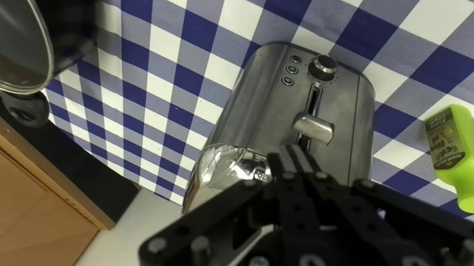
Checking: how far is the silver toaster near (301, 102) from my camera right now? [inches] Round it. 10 inches or so.
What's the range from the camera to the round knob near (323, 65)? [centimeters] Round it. The camera is 26 centimeters from the round knob near (323, 65).
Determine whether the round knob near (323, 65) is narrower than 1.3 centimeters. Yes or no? No.
